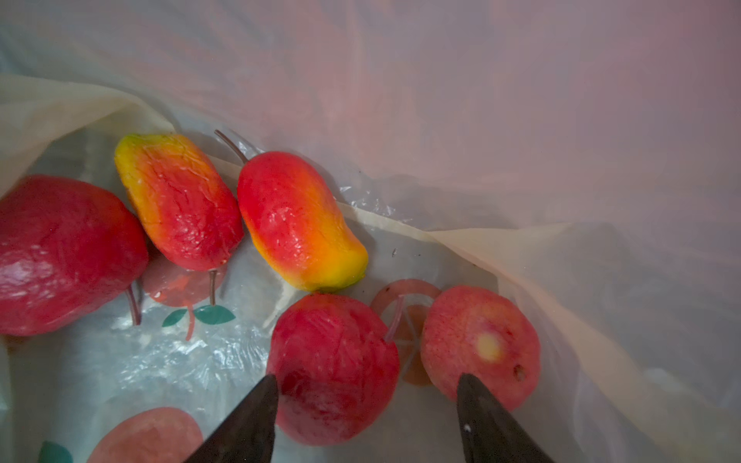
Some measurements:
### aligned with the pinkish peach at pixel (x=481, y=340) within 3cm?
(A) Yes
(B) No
(B) No

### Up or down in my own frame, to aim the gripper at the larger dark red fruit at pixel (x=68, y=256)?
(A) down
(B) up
(B) up

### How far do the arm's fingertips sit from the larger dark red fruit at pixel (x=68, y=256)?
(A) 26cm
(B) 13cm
(B) 13cm

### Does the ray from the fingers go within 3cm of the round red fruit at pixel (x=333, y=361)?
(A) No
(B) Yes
(B) Yes

